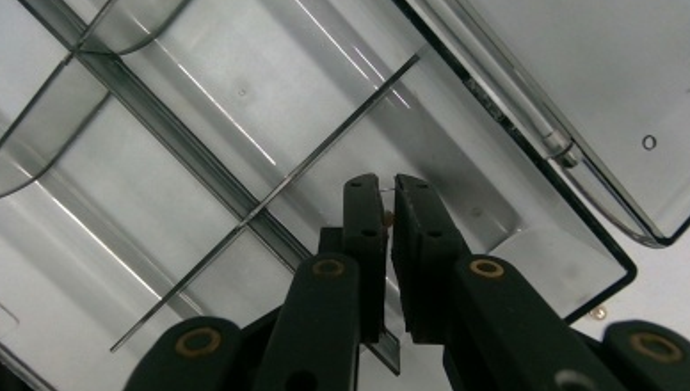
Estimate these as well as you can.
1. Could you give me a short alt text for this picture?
A black two-fingered gripper with brass-coloured rings hovers above transparent, dark-edged bins on a pale surface.
2. If I'm looking through this camera, how far away is the spot at pixel [146, 263]?
approx. 13 centimetres
3. If you stretched a string from the spot at pixel [479, 214] straight to the spot at pixel [288, 123], how long would it be?
approx. 6 centimetres
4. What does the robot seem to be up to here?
It seems to be reaching its gripper down toward some clear containers, perhaps to handle something small.
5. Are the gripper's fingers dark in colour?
Yes, they're black.
6. How far would I have to move to get from the spot at pixel [591, 87] to the spot at pixel [415, 111] in a straight line?
approx. 5 centimetres
